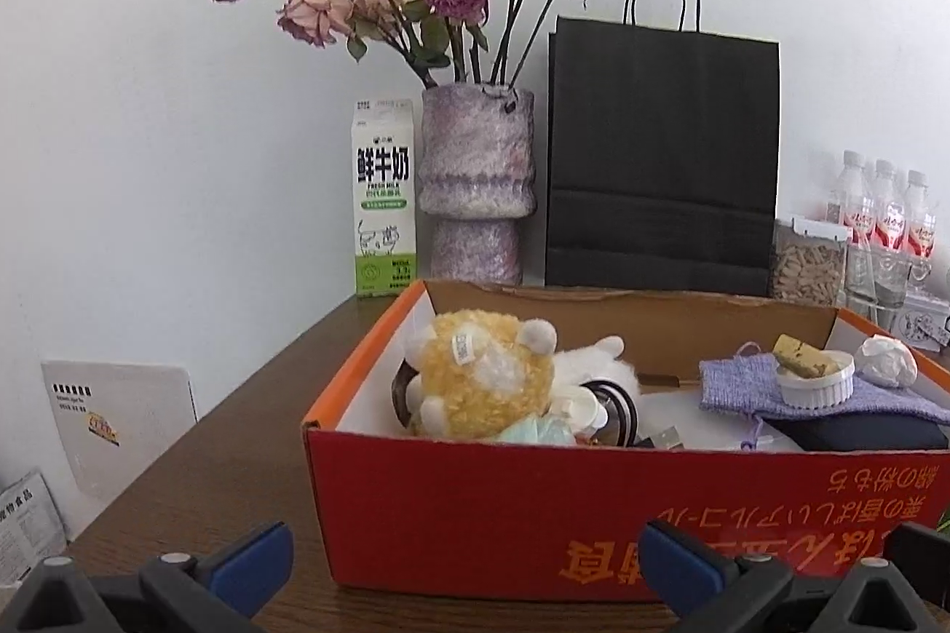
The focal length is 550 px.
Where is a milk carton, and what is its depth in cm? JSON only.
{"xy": [384, 125], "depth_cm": 56.2}
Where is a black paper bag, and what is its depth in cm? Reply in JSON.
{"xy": [662, 145], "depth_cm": 51.6}
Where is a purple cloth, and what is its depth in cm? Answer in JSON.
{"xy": [739, 385], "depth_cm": 24.1}
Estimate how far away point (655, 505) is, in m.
0.17
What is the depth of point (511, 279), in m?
0.61
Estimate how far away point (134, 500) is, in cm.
24.9
